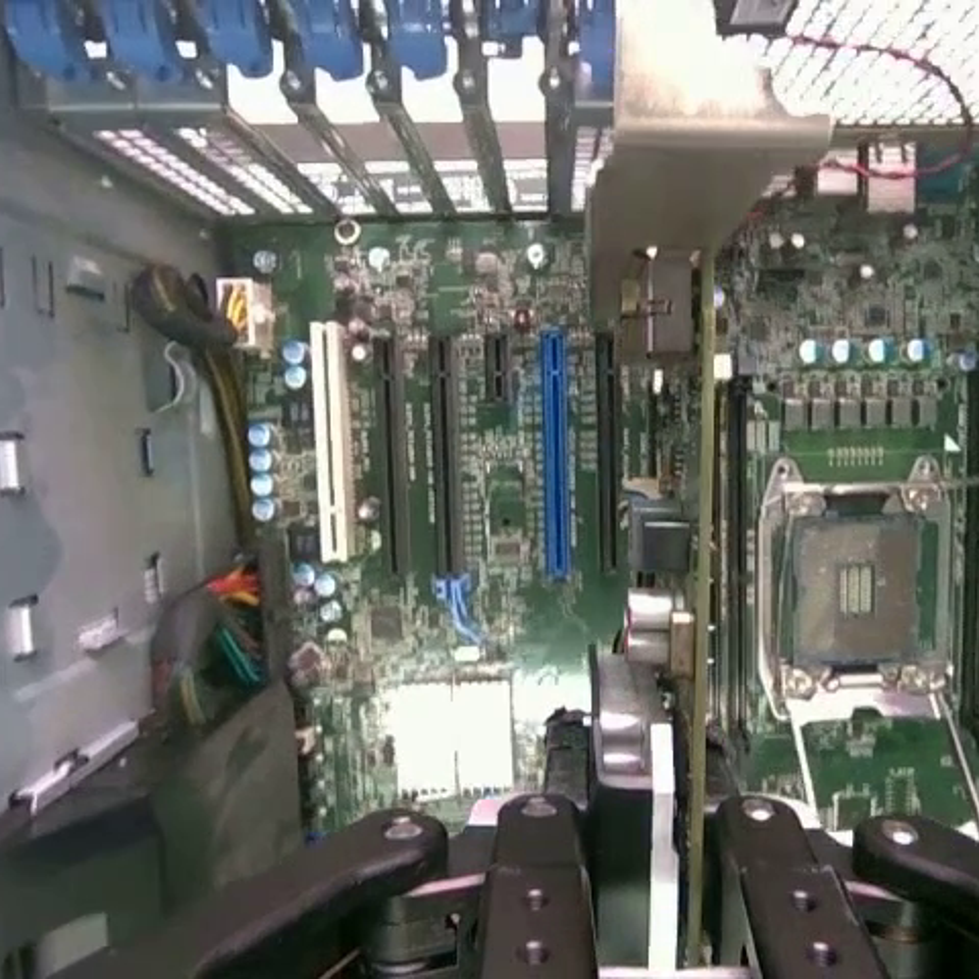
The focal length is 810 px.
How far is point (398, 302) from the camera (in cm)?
29.7
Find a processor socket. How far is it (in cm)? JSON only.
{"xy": [857, 592], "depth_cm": 31.3}
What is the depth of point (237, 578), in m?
0.274
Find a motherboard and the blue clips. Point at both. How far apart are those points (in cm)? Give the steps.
Motherboard: pixel (488, 266), depth ≈ 29.6 cm
Blue clips: pixel (245, 31), depth ≈ 17.2 cm
Offset in the image plane ≈ 4.0 cm
Depth offset = 29.6 − 17.2 = 12.4 cm
Total distance = √(offset in the image plane² + depth offset²) = √(4.0² + 12.4²) = 13.0 cm
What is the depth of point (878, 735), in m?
0.319
